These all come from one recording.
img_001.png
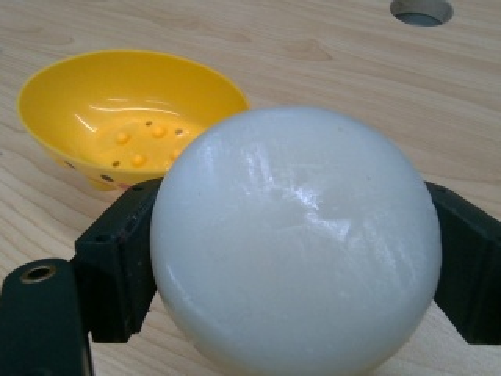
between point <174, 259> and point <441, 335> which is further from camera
Point <441, 335>.
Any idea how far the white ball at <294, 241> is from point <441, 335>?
0.124 metres.
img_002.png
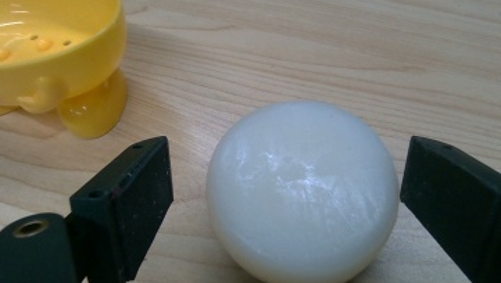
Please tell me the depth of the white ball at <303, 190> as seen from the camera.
0.093 metres.
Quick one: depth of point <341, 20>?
0.187 metres.
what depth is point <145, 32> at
0.194 metres.
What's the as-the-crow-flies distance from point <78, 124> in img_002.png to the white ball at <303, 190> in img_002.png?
0.116 metres.
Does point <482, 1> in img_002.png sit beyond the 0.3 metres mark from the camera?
No.
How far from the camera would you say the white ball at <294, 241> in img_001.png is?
0.067 metres.
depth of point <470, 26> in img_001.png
0.263 metres.
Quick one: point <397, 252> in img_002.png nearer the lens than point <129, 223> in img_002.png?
No.
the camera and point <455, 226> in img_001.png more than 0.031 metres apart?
Yes.
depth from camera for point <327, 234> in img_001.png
0.067 metres.
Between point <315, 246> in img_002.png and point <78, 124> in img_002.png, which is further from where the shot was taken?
Point <78, 124> in img_002.png.
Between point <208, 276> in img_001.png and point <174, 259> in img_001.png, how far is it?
0.009 metres.
